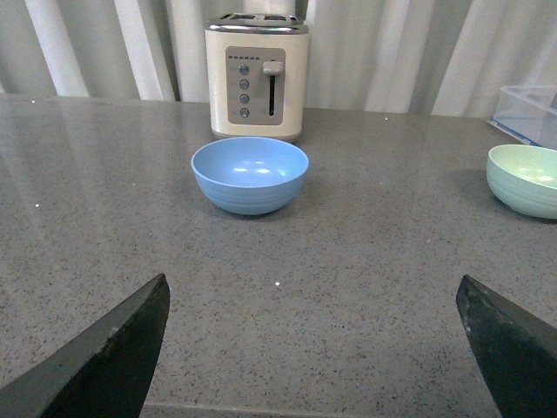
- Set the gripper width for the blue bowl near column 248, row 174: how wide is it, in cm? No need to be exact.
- The blue bowl near column 248, row 174: about 12 centimeters.
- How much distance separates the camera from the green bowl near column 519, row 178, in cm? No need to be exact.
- Depth: 40 centimeters.
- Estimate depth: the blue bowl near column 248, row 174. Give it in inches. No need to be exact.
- The blue bowl near column 248, row 174 sits about 19 inches away.
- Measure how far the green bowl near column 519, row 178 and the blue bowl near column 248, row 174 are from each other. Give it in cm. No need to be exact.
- My estimate is 33 centimeters.
